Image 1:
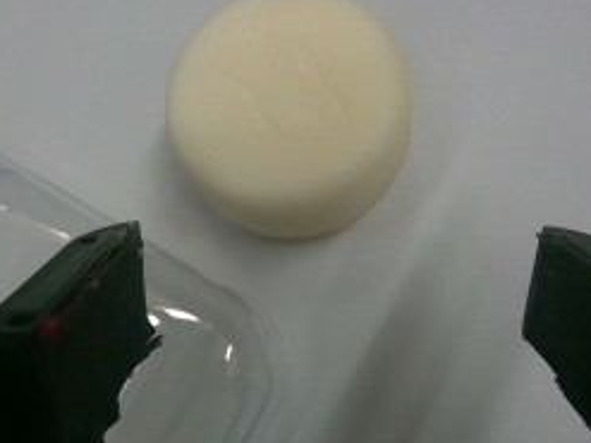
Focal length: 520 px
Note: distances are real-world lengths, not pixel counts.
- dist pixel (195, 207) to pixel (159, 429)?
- 69 mm.
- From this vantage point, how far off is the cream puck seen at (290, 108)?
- 131 mm.
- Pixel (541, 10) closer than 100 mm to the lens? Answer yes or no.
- No.
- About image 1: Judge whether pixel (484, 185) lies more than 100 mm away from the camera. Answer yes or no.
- Yes.
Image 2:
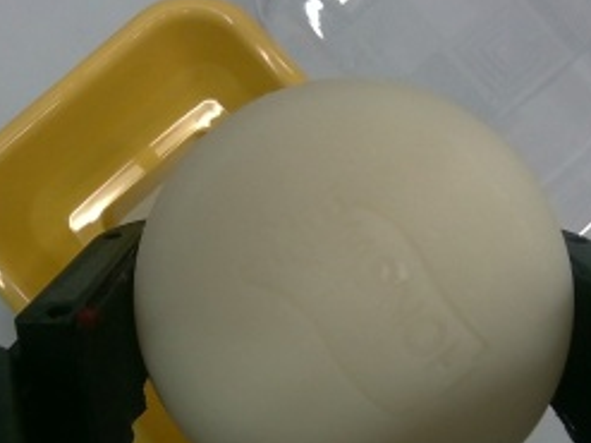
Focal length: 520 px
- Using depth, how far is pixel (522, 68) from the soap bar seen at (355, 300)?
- 132 mm.
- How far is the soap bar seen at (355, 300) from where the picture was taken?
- 70 mm.
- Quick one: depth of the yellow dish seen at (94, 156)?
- 149 mm.
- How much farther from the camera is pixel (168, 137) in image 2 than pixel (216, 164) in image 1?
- 25 mm.
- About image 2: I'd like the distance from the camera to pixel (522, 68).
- 169 mm.
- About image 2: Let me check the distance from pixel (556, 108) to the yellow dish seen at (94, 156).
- 143 mm.
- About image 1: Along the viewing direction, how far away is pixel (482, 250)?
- 152 mm.
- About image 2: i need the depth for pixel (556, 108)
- 167 mm.
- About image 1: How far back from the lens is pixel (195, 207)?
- 169 mm.
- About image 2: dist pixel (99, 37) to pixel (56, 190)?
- 56 mm.
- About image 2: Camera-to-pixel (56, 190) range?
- 148 mm.
